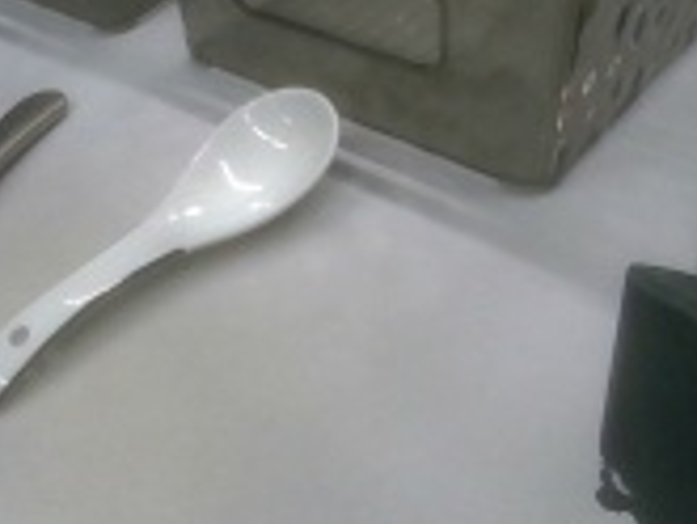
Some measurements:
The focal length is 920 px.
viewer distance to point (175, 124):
32 centimetres
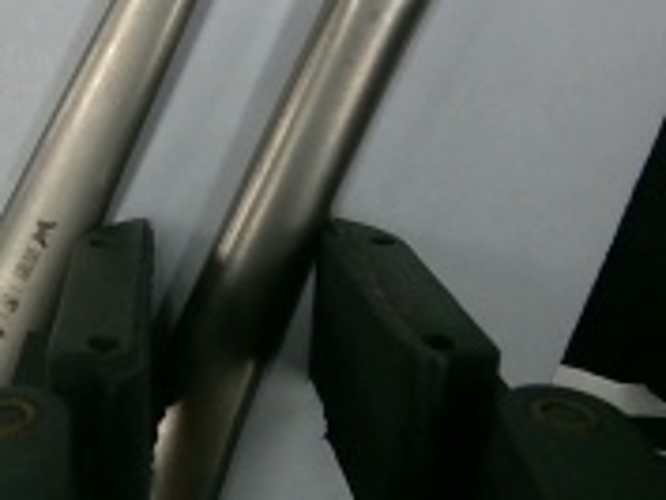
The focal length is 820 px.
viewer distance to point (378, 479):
8 centimetres
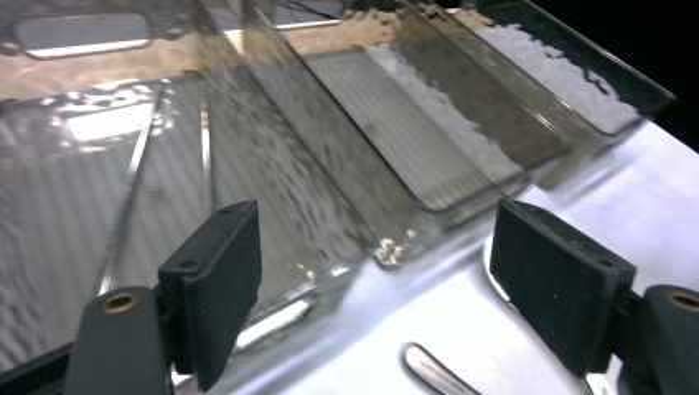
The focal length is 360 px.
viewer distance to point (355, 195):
25 centimetres
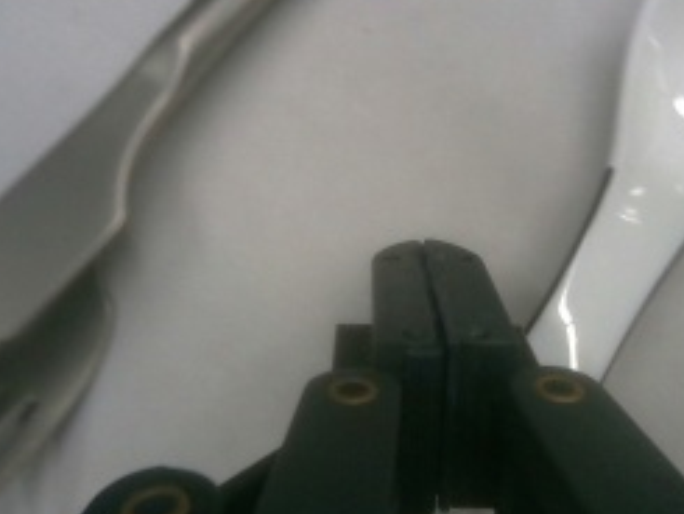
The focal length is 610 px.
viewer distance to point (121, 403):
11 centimetres
